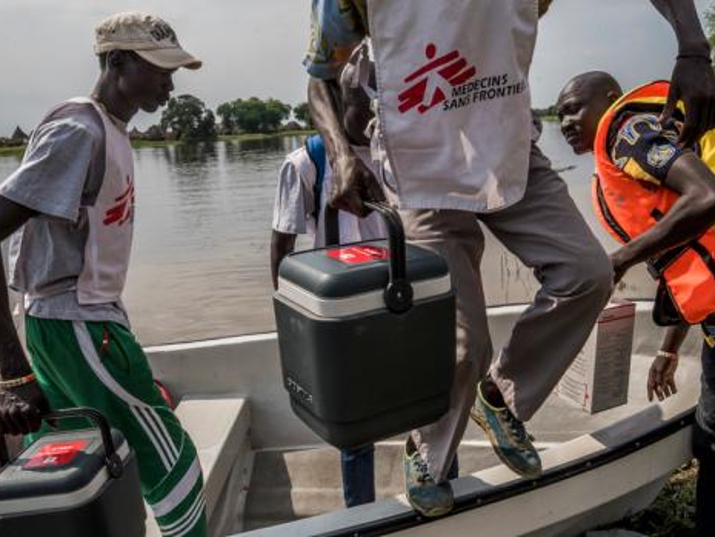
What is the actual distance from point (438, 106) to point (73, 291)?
114cm

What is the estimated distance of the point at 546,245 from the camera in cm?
165

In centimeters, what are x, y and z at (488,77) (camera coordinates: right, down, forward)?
(28, -41, 156)

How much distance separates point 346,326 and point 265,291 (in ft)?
40.5

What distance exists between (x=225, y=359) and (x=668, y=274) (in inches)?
77.5

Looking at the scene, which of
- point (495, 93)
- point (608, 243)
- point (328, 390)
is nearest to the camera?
point (328, 390)

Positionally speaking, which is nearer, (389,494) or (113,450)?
(113,450)

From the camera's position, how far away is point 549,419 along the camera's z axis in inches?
126

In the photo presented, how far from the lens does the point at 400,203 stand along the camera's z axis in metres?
1.62

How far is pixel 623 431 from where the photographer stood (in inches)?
85.3

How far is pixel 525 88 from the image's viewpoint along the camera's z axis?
1.62m

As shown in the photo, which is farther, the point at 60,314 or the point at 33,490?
the point at 60,314

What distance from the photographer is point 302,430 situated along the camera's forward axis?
3316mm

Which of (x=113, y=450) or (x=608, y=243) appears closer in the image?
(x=113, y=450)

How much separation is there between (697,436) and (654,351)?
1.00 metres

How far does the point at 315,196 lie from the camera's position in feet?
8.91

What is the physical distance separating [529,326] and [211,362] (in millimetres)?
1942

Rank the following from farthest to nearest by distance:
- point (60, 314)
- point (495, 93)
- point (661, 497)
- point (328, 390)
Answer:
point (661, 497)
point (60, 314)
point (495, 93)
point (328, 390)

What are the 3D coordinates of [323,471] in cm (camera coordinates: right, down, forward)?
(-14, 89, 326)

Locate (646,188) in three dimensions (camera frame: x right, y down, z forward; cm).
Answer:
(77, -21, 192)

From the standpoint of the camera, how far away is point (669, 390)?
248 cm

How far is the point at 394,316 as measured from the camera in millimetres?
1332

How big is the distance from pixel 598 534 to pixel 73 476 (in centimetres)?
169
